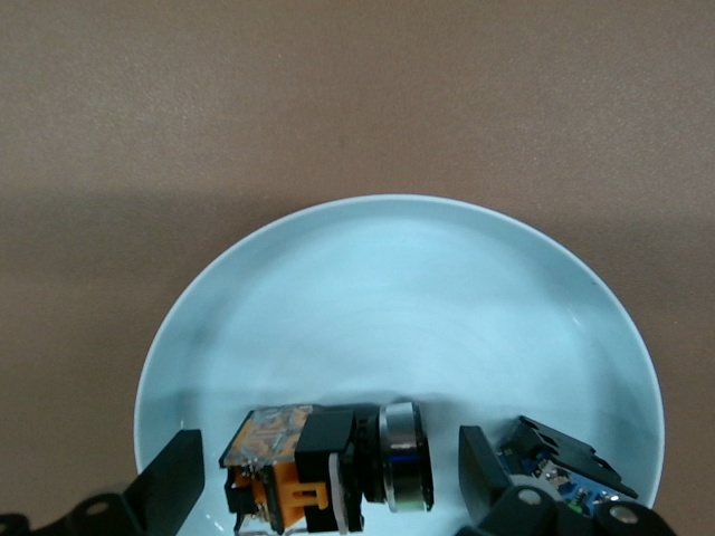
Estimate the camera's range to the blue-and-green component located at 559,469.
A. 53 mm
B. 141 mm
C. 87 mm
B. 141 mm

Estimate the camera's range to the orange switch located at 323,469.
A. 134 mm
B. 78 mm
A. 134 mm

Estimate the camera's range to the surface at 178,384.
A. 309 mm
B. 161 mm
B. 161 mm

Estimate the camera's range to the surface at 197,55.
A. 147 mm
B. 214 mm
A. 147 mm

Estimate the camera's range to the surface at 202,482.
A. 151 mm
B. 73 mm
A. 151 mm

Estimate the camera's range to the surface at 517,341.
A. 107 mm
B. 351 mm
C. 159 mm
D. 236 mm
C. 159 mm

